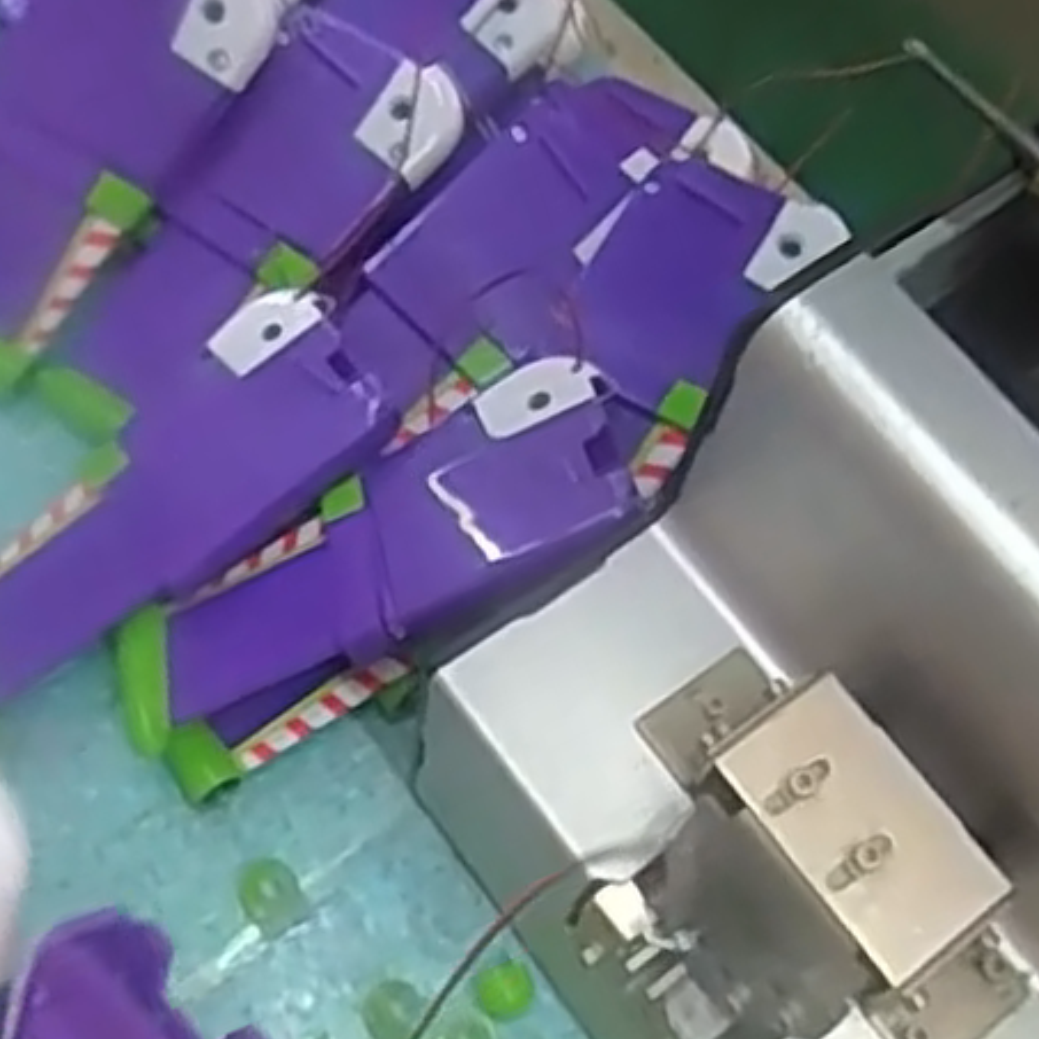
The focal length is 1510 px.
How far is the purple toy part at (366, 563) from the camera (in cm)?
32.1
